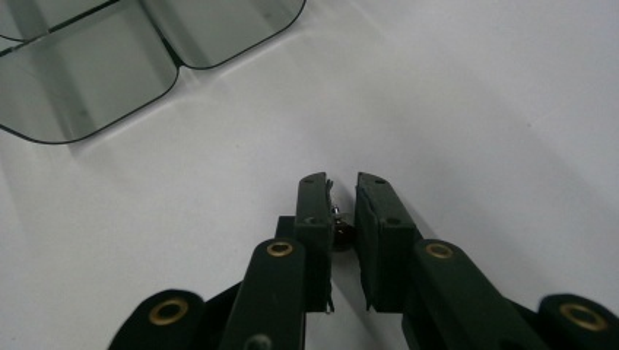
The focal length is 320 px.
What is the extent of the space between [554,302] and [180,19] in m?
0.168

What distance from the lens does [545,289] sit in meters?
0.101

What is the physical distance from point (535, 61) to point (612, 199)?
61mm

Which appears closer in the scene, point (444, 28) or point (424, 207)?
point (424, 207)

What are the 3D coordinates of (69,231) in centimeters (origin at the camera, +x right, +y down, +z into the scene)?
(-8.8, 2.1, 11.6)

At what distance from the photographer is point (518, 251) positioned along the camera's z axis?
10.6 centimetres

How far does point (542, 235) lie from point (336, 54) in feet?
0.340

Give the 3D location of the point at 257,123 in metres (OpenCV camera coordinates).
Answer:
(-0.021, -0.021, 0.127)

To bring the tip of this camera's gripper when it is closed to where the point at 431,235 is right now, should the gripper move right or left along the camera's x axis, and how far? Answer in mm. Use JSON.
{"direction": "right", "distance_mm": 33}

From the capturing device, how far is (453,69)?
0.434 ft

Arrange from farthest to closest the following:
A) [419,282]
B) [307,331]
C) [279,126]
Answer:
[279,126] > [307,331] > [419,282]

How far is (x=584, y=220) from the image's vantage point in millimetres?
108

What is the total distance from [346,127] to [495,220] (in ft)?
0.206

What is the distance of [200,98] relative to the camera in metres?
0.132

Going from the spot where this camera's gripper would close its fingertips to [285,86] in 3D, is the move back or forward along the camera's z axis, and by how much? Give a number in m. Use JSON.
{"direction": "forward", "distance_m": 0.020}

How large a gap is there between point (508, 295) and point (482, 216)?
1.03 inches

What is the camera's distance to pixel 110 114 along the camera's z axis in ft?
0.425

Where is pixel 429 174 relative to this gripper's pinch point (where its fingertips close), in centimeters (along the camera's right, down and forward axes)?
(3.6, -0.7, 0.4)

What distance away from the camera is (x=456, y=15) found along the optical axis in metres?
0.142

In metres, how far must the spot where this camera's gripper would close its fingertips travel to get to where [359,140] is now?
0.025

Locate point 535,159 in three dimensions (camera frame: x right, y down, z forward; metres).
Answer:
(0.084, -0.006, 0.117)

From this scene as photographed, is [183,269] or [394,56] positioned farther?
[394,56]

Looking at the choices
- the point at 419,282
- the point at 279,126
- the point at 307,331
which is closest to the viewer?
the point at 419,282

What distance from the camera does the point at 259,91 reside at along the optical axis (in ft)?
0.434

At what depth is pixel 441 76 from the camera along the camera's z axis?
0.131 meters

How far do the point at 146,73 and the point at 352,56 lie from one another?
0.089 metres
